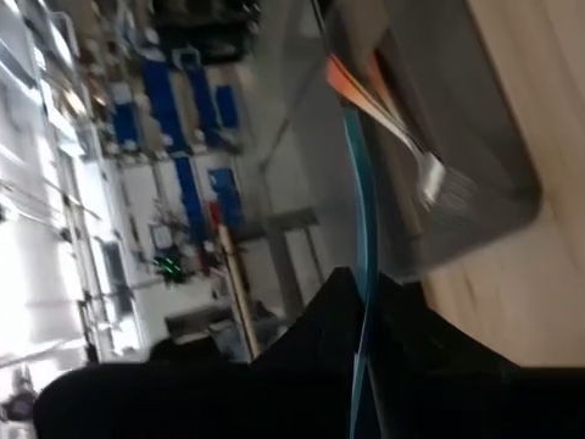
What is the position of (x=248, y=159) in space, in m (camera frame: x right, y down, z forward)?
(-0.582, -0.806, 5.369)

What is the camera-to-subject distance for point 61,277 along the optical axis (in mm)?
4460

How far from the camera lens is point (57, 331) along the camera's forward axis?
4197 mm

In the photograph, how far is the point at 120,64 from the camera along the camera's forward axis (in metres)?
5.300

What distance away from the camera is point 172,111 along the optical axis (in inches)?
215.49

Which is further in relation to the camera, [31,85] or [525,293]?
[31,85]

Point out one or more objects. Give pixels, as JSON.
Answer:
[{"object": "blue handle", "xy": [367, 250]}]

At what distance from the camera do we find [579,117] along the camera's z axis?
169 millimetres

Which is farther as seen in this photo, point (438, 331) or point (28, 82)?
point (28, 82)

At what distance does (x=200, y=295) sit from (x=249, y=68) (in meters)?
2.660

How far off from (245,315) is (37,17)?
4.860 meters

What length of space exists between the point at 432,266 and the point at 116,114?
5702 mm

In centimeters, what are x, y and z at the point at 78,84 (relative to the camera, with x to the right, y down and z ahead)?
(-265.4, -168.1, 516.0)

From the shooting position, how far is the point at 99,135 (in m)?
5.140

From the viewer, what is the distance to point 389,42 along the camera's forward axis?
0.297m

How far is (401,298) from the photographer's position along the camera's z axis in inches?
3.27

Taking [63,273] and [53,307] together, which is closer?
[53,307]

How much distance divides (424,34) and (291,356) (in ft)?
0.852
